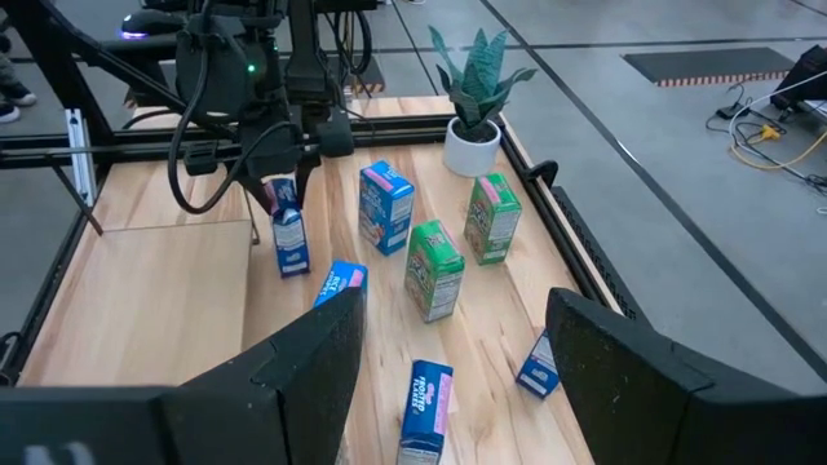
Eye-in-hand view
<question>Please say distance from gripper finger tip until the green cereal box at column 434, row 269. I need it in centimetres. Just the number.</question>
<answer>38.7</answer>
